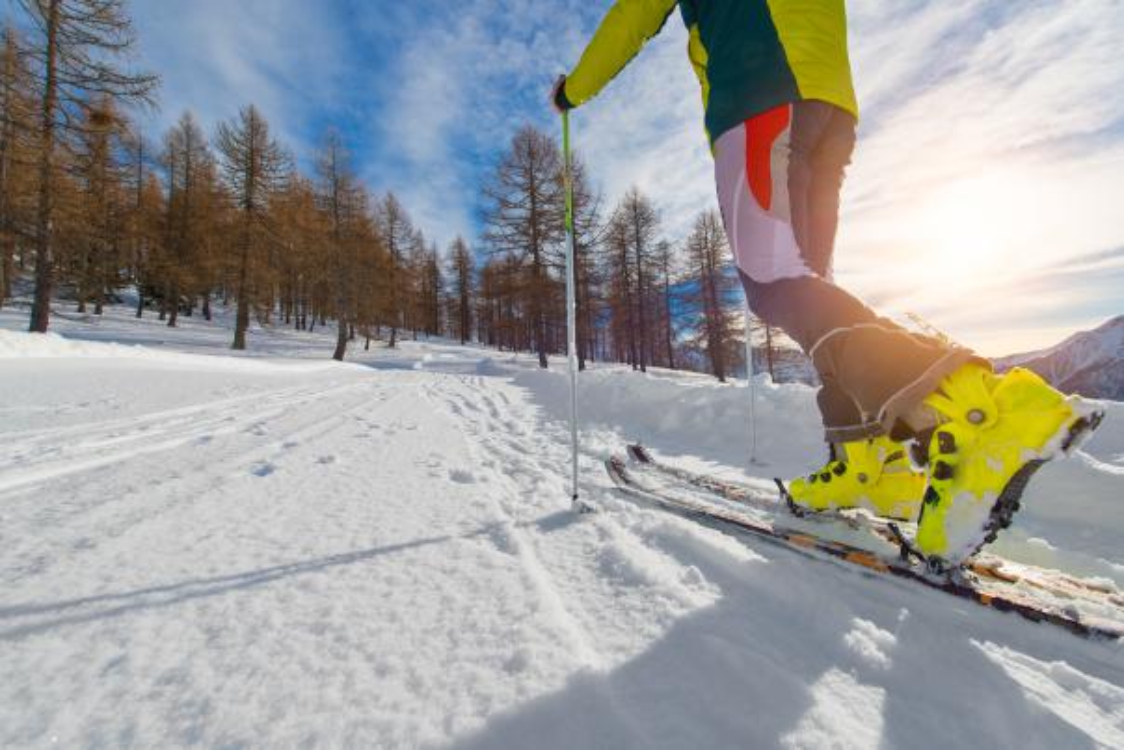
Prompt: Can you measure the yellow ski boot at (990,455) to the ski pant at (797,268) (millimeters)? Tell me briefly.
Response: Straight line: 458 millimeters.

Prompt: What's the camera depth reading for the ski pole shaft at (570,296) (millimeters)? Tell me briefly.
Response: Depth: 1664 millimeters.

Prompt: How far off is the yellow ski boot at (990,455) from whoever took this picture (millimeters)? Tell me briefly.
Response: Around 899 millimeters.

Prompt: Using depth, how far is the ski pole shaft at (570,296) from the surface at (897,501) (millimeters)? Tell me briefly.
Response: About 967 millimeters, straight-line.

Prompt: Let me know the depth of the ski pant at (797,268). Report lengths in millimeters. Answer in a sentence.
Response: That's 1129 millimeters.

Prompt: is the surface at (897,501) further away than 2100 millimeters from cam
(Y/N)
Response: N

Prompt: How far is the surface at (801,28) to the surface at (762,0) (millimeters)? Answer in a sentence.
Response: I'd say 98 millimeters.

